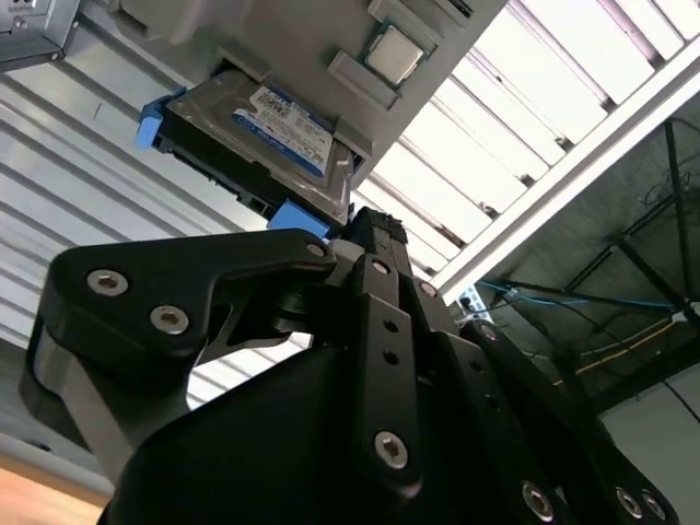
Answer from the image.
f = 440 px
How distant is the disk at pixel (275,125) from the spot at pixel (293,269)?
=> 7.0 in
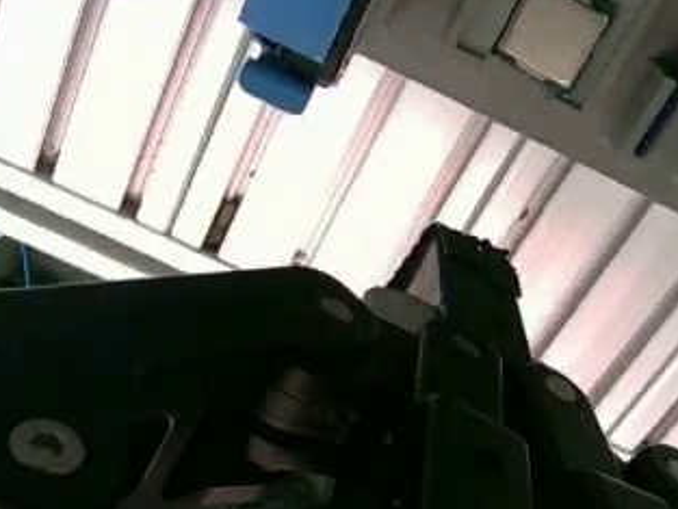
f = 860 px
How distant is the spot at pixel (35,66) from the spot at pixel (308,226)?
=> 5.2 in
